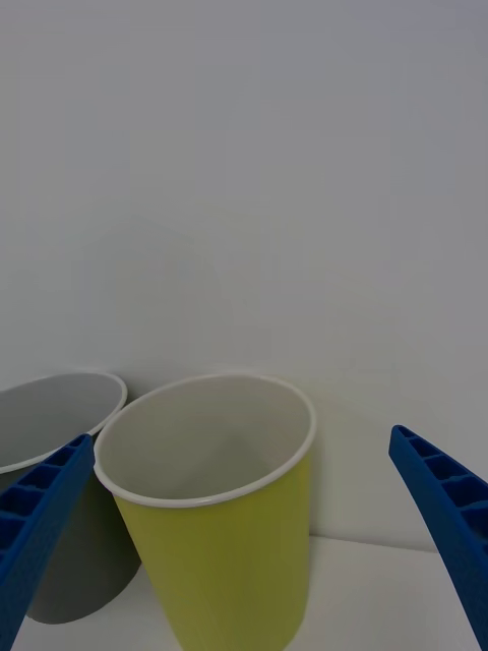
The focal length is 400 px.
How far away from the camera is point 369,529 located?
0.485 meters

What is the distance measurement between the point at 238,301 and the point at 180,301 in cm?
7.2

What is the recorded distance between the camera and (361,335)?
0.406 meters

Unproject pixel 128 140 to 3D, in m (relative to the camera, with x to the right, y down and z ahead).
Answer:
(-0.118, -0.200, 0.422)

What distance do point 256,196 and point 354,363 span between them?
198 millimetres

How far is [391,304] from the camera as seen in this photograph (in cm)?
38.8

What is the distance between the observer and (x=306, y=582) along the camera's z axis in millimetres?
412

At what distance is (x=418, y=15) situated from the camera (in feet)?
1.038

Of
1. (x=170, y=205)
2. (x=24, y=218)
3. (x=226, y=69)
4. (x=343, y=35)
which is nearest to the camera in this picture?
(x=343, y=35)

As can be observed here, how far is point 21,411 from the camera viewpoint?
1.748ft

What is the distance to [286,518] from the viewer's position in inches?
12.80

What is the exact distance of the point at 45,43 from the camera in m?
0.416

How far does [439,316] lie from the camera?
37.8cm

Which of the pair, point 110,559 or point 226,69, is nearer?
point 226,69

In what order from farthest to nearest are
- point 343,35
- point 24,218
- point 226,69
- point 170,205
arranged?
point 24,218, point 170,205, point 226,69, point 343,35

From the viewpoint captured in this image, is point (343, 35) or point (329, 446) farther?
point (329, 446)

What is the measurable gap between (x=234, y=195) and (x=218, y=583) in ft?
1.165

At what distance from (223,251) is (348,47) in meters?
0.213

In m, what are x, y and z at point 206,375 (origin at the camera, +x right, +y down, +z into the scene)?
(-0.039, 0.056, 0.474)

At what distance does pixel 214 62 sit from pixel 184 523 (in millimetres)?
402

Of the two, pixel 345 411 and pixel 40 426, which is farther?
pixel 40 426

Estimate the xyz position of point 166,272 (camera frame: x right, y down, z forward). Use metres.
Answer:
(-0.084, -0.065, 0.459)

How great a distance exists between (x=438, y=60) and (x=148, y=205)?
29.9 cm
